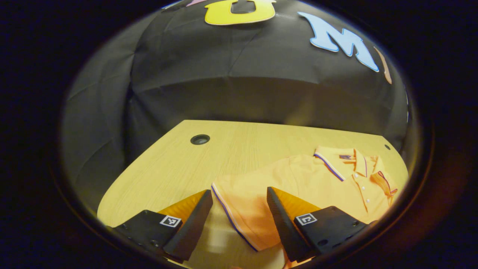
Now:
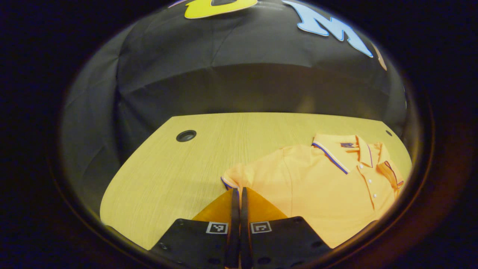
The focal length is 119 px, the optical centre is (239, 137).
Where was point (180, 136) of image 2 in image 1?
[194, 139]
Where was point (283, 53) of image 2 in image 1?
[294, 69]
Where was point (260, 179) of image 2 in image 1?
[270, 182]
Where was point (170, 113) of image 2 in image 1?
[182, 116]
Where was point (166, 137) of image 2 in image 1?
[180, 139]
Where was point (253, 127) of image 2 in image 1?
[262, 136]
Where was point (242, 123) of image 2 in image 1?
[252, 132]
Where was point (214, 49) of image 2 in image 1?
[231, 60]
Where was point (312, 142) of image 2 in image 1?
[314, 153]
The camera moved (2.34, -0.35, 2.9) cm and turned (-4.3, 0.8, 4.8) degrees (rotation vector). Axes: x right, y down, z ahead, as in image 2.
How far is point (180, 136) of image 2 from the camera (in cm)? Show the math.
In image 1: (194, 139)
Lens distortion: too large to triangulate
Estimated depth: about 28.0 cm
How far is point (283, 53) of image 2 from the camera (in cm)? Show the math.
In image 1: (294, 69)
Lens distortion: too large to triangulate
Estimated depth: about 26.2 cm
